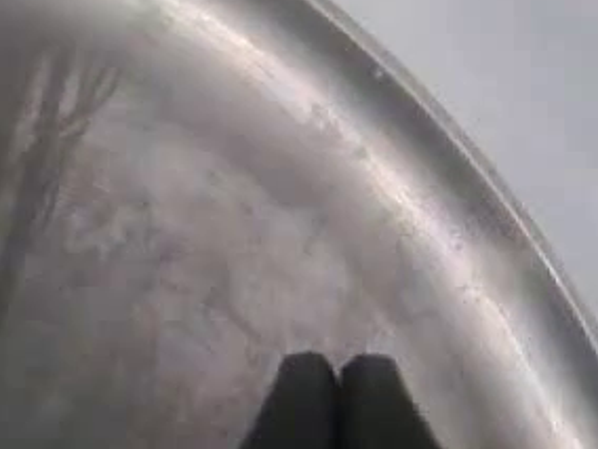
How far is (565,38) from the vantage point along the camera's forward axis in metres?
0.248

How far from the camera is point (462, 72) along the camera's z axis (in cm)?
22.2

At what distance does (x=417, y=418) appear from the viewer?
100 mm

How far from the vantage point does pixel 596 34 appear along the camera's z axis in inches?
10.10

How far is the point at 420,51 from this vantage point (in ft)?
0.708

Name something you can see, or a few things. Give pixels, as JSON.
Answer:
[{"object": "plate", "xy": [497, 254]}]
